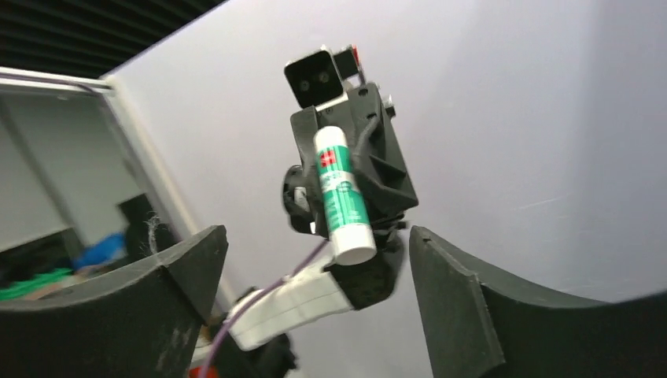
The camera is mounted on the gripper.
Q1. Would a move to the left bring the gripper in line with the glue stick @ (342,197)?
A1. no

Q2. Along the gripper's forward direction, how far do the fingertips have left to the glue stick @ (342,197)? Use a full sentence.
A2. The forward offset of the glue stick @ (342,197) from the gripper's fingertips along the tool axis is 0.8 in.

